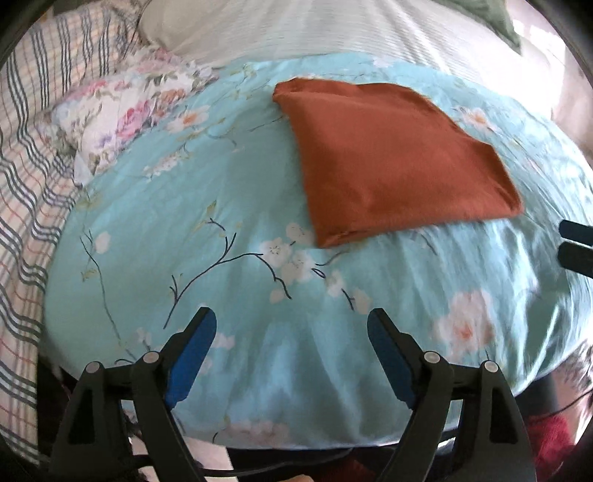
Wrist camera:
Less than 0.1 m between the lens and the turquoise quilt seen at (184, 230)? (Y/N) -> N
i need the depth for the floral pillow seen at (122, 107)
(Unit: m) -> 0.30
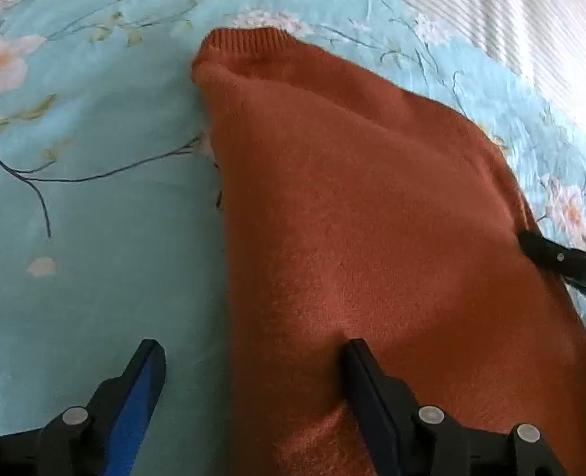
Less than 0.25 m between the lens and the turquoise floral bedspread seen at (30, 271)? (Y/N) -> Y
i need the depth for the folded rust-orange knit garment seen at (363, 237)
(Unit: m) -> 0.13
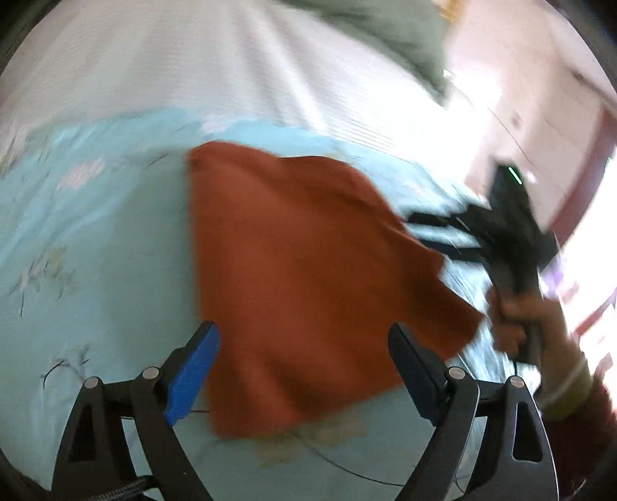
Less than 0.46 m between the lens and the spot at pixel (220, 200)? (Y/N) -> Y
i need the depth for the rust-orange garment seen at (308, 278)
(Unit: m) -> 0.19
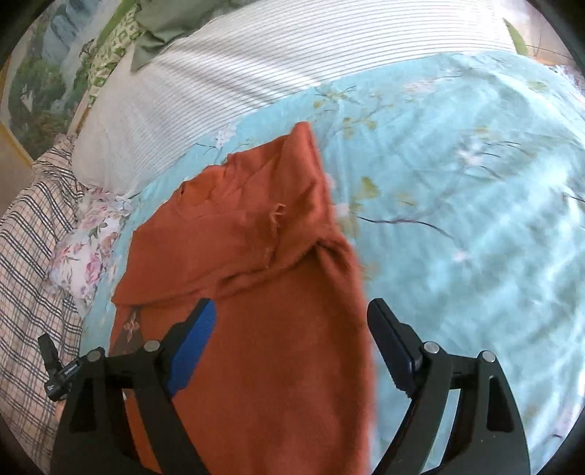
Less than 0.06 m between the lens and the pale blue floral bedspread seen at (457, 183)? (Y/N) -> N
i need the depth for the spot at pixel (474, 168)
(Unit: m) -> 0.14
